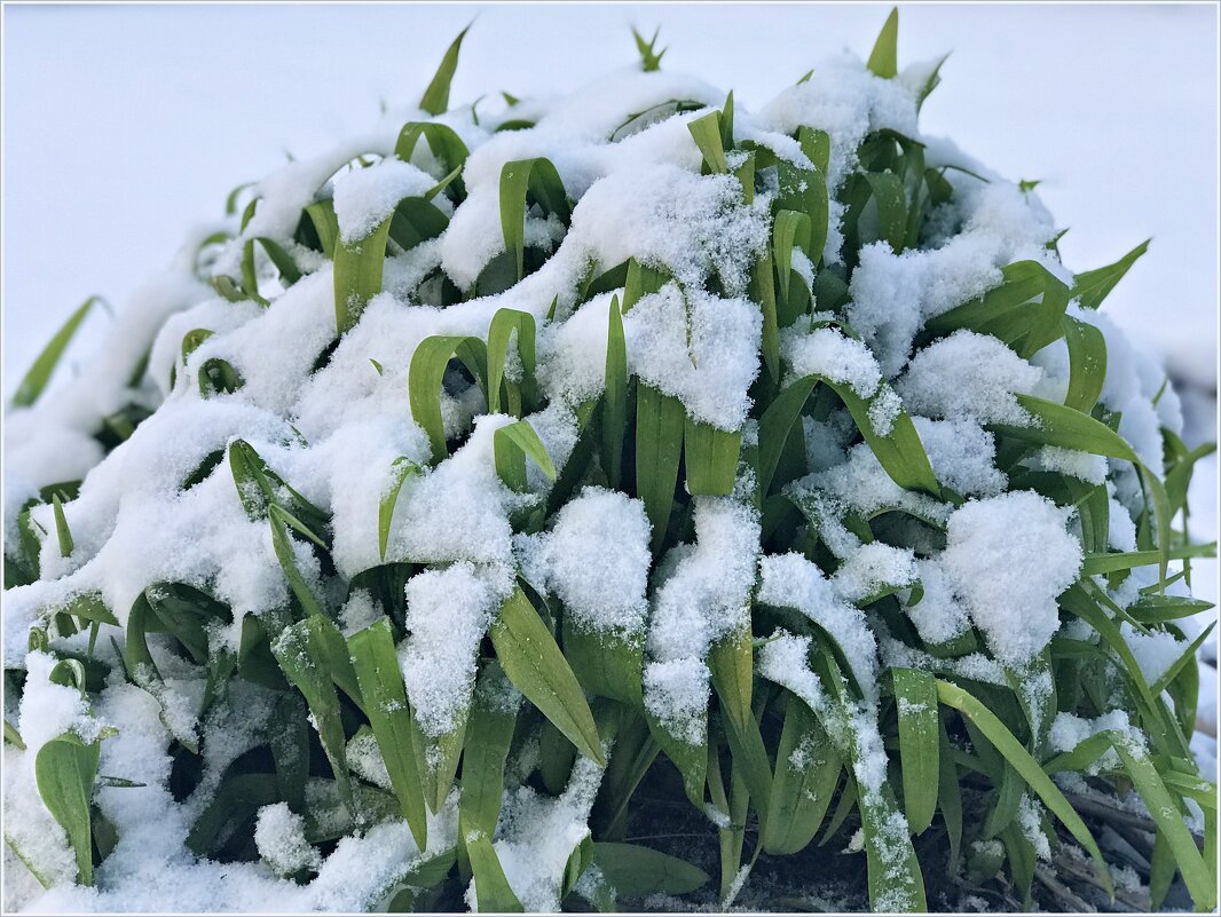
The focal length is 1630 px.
- Tell me the width of the green leaf @ (x=390, y=718) in the real world. Use a full sentence.
- The span of the green leaf @ (x=390, y=718) from edge to edge is 1.5 cm.
- How far back from the lens is the green leaf @ (x=390, y=718)? Use a full sentence.
- The depth of the green leaf @ (x=390, y=718) is 61.2 cm.
